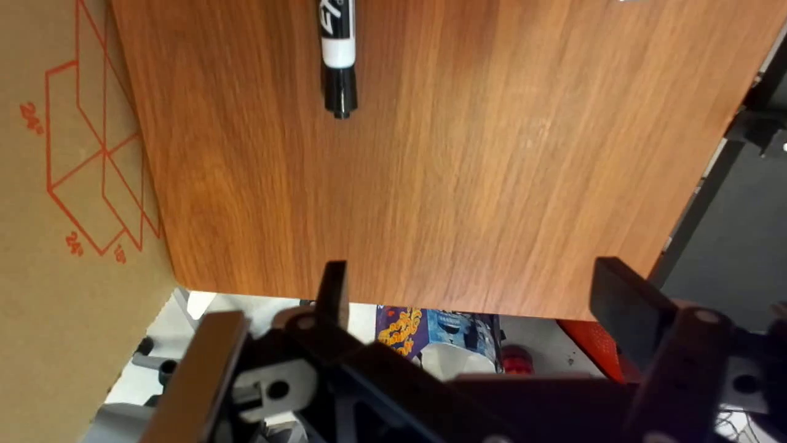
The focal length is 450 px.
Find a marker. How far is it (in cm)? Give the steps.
Position in the image: (340, 68)
Edge pixels: (323, 59), (355, 59)
Size in pixels = 355 − 323 = 32 px
Real size ≈ 1.6 cm
Distance = focal length × real size ÷ size in pixels = 450 × 1.6 ÷ 32 = 22.5 cm
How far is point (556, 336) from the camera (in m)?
1.481
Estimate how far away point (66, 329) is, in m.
0.237
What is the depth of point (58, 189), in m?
0.220
